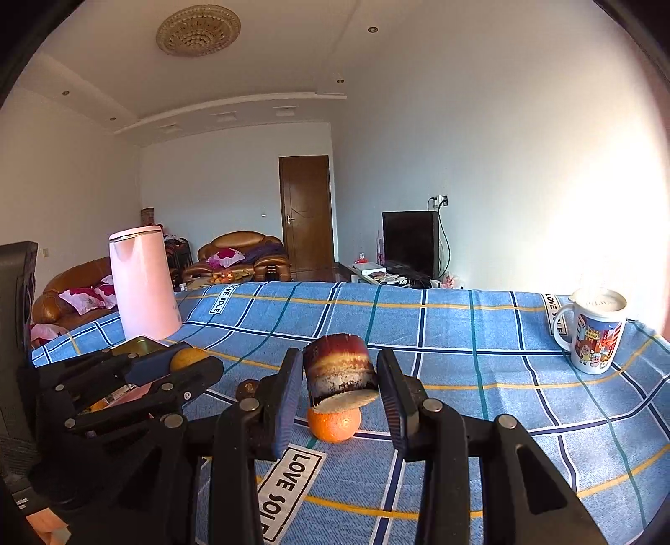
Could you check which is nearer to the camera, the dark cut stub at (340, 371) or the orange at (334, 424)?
the dark cut stub

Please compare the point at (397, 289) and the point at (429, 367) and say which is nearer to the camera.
the point at (429, 367)

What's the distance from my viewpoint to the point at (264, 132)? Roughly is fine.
about 148 inches

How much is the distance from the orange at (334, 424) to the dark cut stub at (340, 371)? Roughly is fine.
about 4 inches

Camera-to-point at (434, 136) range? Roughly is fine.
about 59 inches

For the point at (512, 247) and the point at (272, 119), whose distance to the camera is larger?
the point at (272, 119)

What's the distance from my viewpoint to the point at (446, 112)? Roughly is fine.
about 51 inches

